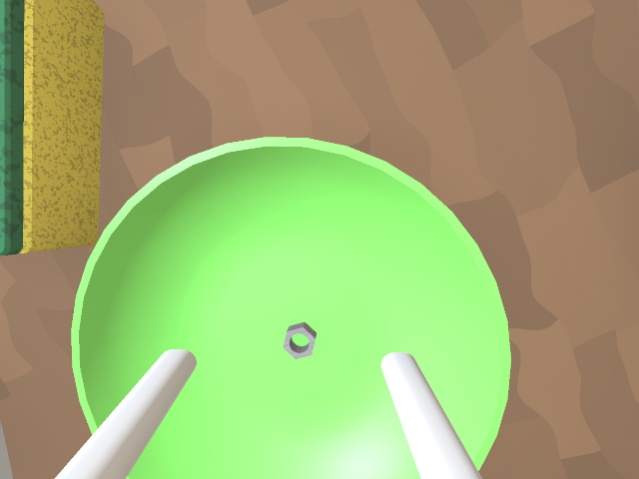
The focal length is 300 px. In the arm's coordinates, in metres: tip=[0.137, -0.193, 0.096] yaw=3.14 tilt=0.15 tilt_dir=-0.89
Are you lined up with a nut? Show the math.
Nut: pixel (294, 346)
Spot straight below the gripper: (300, 330)
Error right in the picture ≈ -0.002 m
Error up in the picture ≈ -0.006 m
Picture right, in the arm's axes = (cos(yaw), sin(yaw)) = (cos(3.14), sin(3.14)) = (-1.000, 0.002)
Picture up, in the arm's axes = (-sin(yaw), cos(yaw)) = (-0.002, -1.000)
Move = error right * picture right + error up * picture up = -0.002 * (-1.000, 0.002) + (-0.006) * (-0.002, -1.000) = (0.002, 0.006) m
New position = tip + move = (0.137, -0.193) + (0.002, 0.006) = (0.139, -0.187) m
Distance to move = sqrt(0.002^2 + 0.006^2) = 0.006 m
Lined up (within 0.02 m)? 0.006 < 0.02, so yes
